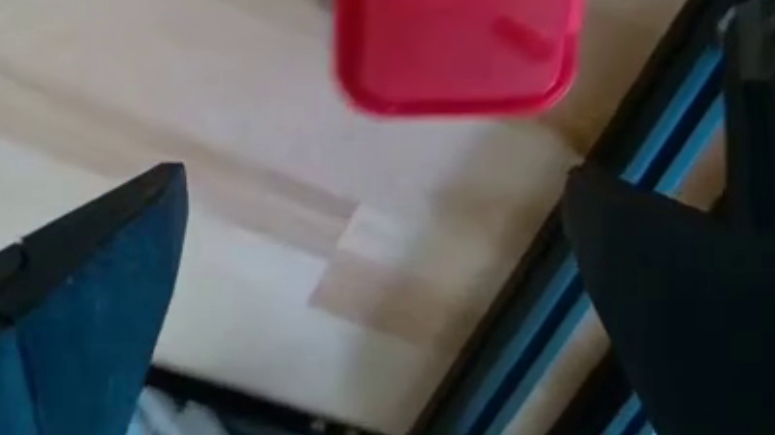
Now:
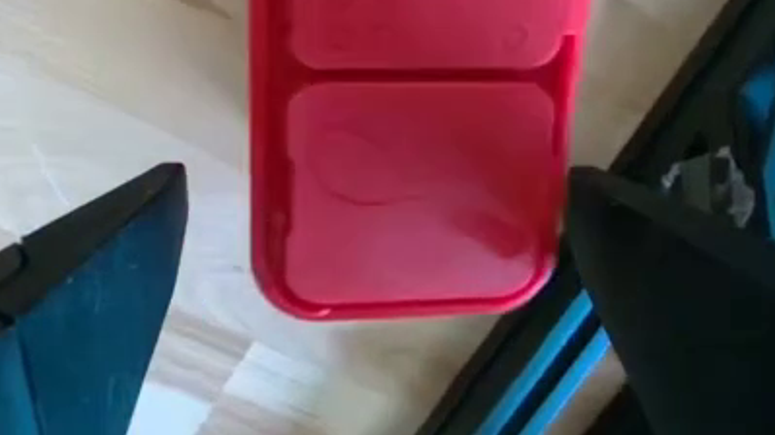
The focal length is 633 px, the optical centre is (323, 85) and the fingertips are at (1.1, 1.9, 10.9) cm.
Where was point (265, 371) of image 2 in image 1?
[371, 230]
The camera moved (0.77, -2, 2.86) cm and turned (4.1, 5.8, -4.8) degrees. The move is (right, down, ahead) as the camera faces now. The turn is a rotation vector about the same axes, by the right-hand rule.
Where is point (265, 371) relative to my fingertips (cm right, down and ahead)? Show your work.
Match in image 1: (371, 230)
Lens distortion: small
Without the rotation = (371, 230) rotated by (-4.1, -5.8, 4.8) degrees = (293, 279)
Disparity in y = 279 − 371 = -92 px
Pixels from centre = 279 − 85 = 194 px
Depth = (focal length × move down − pixels from centre × move ahead) / disparity = (633 × (-2) − 194 × 2.86) / (-92) = (-1266 − 554.84) / (-92) = -1820.84 / (-92) = 19.8 cm
Right of the camera = (x − centre x) × depth / focal length = (265 − 323) × 19.8 / 633 = -1.8 cm
Down from the camera = (y − centre y) × depth / focal length = (371 − 85) × 19.8 / 633 = 8.9 cm
Offset = (right, down, depth) − fingertips = (-1.8, 8.9, 19.8) − (1.1, 1.9, 10.9) = (-2.9, 7.0, 8.9) cm
Would the fingertips close on that exact spot? no
